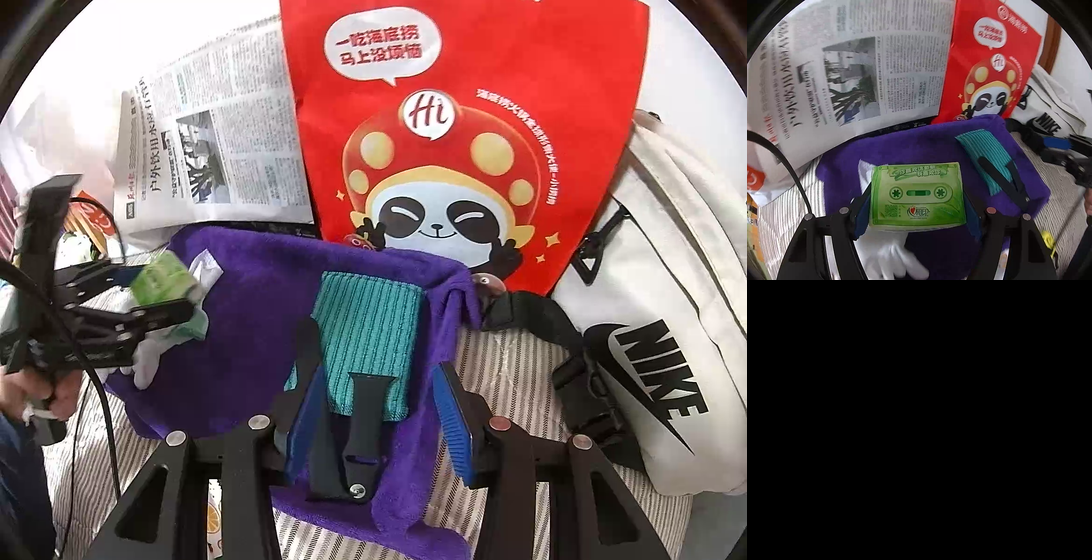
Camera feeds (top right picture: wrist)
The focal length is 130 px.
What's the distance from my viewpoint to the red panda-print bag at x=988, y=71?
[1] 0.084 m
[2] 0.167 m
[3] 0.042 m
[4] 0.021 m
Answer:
2
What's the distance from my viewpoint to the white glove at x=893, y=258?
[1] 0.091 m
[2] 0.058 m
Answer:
1
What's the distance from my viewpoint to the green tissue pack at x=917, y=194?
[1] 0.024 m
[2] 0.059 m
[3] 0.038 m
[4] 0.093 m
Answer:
4
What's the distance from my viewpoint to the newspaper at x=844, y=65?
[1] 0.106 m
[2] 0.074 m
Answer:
1
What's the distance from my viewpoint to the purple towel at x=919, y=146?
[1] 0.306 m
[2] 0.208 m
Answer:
2
